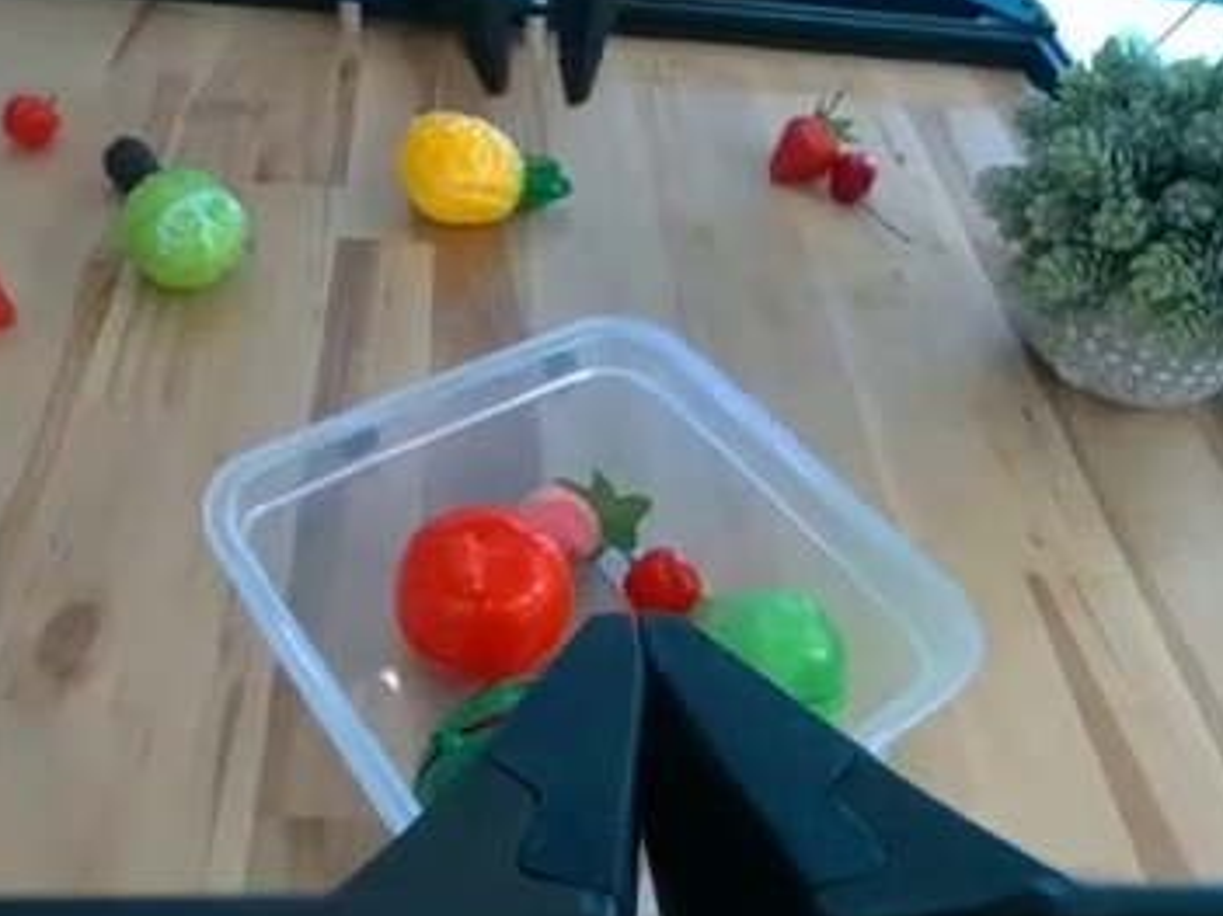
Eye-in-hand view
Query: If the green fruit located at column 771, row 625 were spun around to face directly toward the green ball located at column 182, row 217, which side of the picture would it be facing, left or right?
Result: Left.
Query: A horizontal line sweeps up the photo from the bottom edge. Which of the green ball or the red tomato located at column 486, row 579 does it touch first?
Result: The red tomato.
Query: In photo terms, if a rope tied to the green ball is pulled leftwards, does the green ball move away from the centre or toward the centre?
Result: Away from the centre.
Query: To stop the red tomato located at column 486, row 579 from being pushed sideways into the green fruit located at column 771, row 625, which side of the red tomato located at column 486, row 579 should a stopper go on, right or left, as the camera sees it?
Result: Right.
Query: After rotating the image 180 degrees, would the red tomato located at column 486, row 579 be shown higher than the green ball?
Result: Yes.
